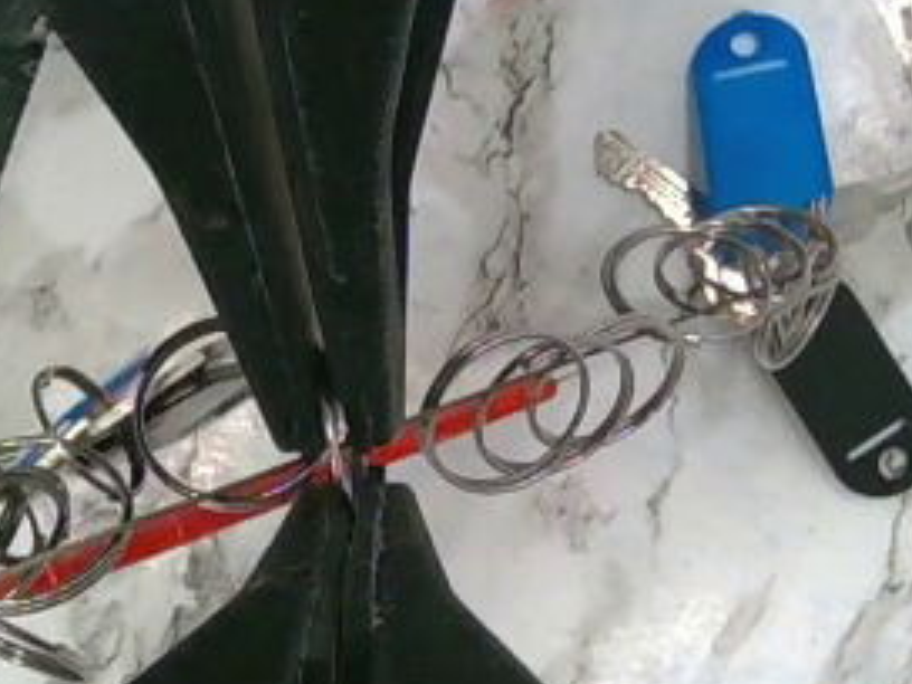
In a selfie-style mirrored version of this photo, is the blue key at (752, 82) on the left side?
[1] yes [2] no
1
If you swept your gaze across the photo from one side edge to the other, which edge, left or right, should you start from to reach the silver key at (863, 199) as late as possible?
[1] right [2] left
2
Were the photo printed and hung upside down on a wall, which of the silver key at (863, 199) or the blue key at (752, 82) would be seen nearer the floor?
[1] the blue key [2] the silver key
1
